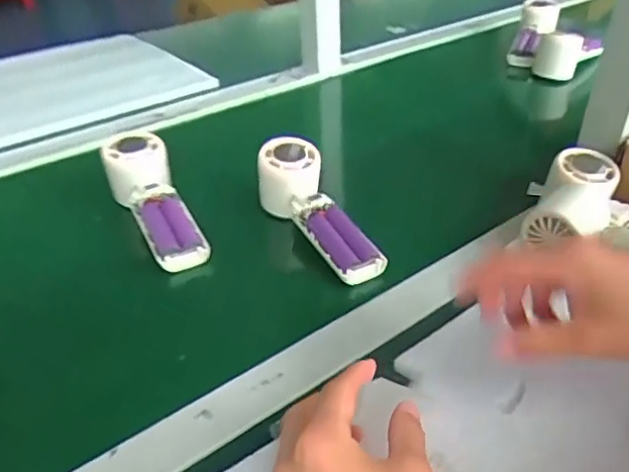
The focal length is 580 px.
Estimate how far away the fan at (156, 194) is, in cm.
52.8
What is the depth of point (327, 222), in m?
0.490
